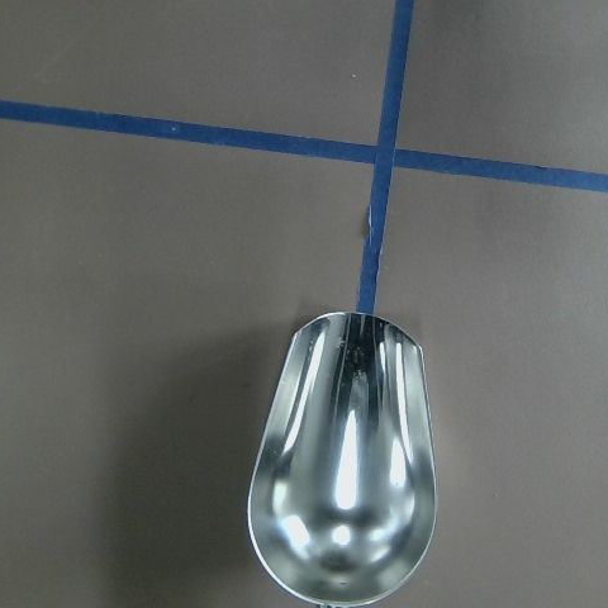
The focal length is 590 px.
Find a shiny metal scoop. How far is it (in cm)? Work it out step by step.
Pixel: (345, 481)
Edge pixels: (256, 460), (433, 460)
Size in pixels = 433 - 256 = 177 px
Physical size ≈ 9.5 cm
Distance from the camera = focal length · physical size / size in pixels = 590 · 9.5 / 177 = 31.7 cm
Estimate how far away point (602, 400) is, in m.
0.338
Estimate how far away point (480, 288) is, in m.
0.334
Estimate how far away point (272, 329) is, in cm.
33.5
